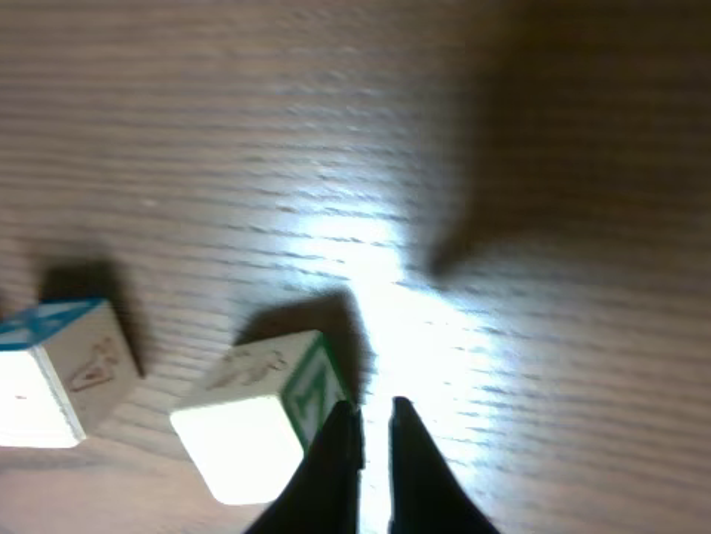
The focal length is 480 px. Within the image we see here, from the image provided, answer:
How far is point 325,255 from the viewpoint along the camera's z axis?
0.118 metres

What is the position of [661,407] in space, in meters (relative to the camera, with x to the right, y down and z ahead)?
(0.072, 0.033, 0.111)

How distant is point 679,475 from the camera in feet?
0.383

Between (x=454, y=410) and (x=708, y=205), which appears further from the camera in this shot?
(x=454, y=410)

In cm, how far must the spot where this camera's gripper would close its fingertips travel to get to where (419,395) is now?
3.6

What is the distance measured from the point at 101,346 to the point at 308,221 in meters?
0.073

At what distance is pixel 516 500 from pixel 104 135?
147mm

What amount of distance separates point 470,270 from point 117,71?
9.5 cm

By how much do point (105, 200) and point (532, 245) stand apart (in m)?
0.109

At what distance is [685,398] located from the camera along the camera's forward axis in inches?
4.27

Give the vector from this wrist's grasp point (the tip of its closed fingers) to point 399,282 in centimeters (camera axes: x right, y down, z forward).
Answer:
(0.9, -3.1, 2.1)

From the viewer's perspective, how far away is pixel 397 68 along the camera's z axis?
9.7 centimetres

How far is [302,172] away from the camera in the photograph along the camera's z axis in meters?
0.111

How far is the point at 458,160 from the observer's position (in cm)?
10.1

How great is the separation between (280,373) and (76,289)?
0.077m

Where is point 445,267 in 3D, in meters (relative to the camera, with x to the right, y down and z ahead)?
(0.021, 0.000, 0.111)

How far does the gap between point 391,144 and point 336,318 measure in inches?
1.83

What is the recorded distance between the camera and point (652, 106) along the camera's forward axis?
88mm

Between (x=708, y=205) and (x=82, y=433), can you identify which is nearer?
(x=708, y=205)

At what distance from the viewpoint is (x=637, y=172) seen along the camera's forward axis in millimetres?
93

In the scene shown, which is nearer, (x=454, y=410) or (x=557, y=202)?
(x=557, y=202)

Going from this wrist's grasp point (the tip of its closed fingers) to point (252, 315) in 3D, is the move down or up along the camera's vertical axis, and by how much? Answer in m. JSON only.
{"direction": "up", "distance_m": 0.021}

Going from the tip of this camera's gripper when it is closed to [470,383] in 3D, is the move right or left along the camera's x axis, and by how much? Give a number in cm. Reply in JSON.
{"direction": "right", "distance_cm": 2.7}

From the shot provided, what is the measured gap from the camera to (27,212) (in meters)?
0.138

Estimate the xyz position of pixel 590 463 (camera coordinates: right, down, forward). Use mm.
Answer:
(61, 51, 122)
